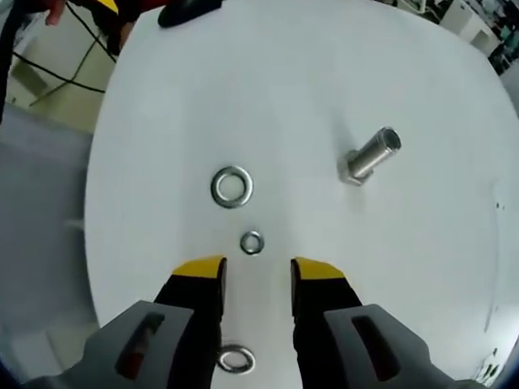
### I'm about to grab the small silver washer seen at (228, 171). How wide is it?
Something like 3.5 centimeters.

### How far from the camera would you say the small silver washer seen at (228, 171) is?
Depth: 17.6 centimeters.

